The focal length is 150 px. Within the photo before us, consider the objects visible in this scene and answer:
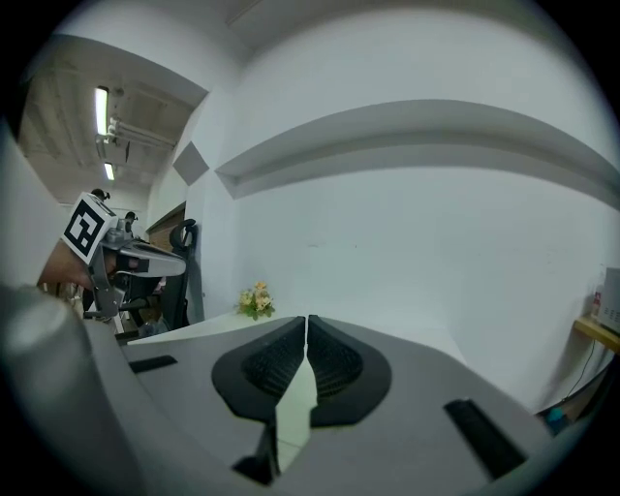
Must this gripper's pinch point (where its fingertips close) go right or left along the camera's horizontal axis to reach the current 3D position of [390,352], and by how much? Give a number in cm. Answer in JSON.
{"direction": "right", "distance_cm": 4.7}

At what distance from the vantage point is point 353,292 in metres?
0.525

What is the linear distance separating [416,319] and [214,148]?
133.0cm

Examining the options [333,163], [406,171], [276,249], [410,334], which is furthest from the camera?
[276,249]

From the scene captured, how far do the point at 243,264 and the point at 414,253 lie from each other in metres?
0.829

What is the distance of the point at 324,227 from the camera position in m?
0.581

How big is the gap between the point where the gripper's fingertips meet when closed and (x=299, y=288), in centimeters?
54.1

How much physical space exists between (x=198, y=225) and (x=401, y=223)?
1.021 m

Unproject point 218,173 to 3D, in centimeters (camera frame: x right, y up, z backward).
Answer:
(-56.9, 44.6, -76.3)

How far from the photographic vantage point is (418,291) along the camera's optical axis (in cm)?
42.2

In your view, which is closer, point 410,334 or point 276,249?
point 410,334

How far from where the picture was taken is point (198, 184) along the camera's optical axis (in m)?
0.785

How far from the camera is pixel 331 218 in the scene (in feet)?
1.857

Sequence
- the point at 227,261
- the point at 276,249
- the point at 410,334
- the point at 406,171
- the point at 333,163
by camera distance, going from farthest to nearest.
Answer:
the point at 227,261
the point at 276,249
the point at 333,163
the point at 406,171
the point at 410,334

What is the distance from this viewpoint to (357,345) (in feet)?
0.215

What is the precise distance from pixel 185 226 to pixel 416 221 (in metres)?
1.020

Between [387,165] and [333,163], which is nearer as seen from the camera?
[387,165]

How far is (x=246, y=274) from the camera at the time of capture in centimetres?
79.1

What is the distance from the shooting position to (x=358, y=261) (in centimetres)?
51.8

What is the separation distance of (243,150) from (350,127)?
0.491m

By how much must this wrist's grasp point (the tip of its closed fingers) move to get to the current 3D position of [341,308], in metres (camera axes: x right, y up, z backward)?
(0.127, -0.192, -0.437)

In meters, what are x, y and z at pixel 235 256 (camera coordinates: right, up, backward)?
(-0.459, -0.062, -0.838)

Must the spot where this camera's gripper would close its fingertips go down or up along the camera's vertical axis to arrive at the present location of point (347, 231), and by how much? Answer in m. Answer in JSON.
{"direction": "up", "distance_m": 0.110}

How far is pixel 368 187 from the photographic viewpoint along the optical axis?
50.0 centimetres

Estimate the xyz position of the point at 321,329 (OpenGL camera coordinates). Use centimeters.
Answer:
(0.7, -5.3, -8.5)

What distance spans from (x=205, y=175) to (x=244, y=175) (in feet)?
0.801

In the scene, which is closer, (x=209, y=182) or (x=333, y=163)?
(x=333, y=163)
